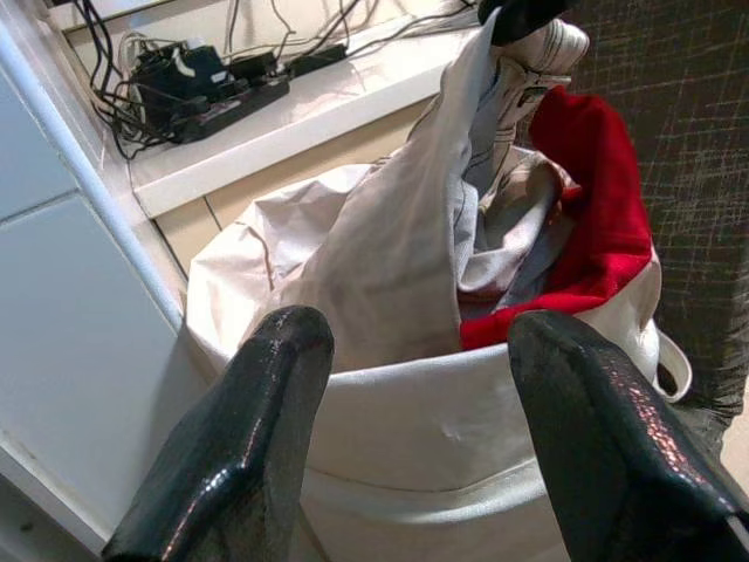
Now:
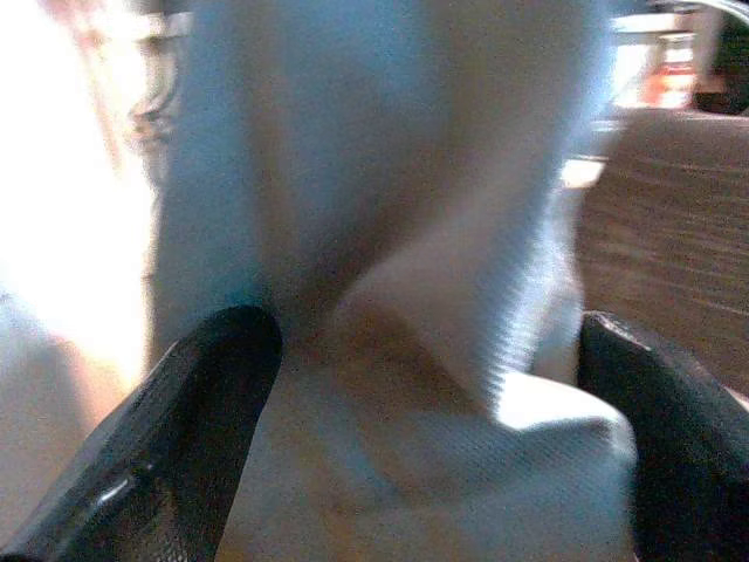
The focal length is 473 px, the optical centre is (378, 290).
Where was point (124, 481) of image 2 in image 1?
on the gripper
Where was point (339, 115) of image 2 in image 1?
out of view
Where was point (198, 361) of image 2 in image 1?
on the gripper
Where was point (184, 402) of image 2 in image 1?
on the gripper
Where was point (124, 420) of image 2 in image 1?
on the gripper
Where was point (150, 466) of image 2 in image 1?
on the gripper
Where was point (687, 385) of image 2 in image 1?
on the gripper
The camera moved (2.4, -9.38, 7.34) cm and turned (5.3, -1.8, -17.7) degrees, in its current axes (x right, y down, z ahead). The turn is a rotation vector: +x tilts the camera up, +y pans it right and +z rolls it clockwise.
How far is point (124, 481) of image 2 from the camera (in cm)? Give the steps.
Same point in image 1: it moves with the camera, so can't triangulate
Depth ≈ 5.5 cm
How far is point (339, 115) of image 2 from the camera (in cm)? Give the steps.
Same point in image 1: out of view, so can't triangulate
Depth ≈ 8.2 cm
